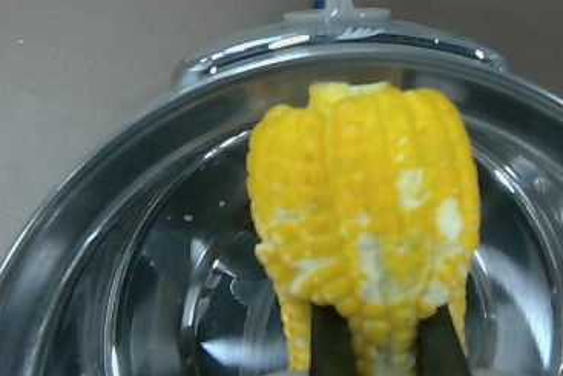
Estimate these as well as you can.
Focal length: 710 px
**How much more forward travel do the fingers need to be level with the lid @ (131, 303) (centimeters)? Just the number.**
8.8

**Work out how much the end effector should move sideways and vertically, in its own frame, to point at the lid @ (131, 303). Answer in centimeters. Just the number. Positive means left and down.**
(8.0, 2.9)

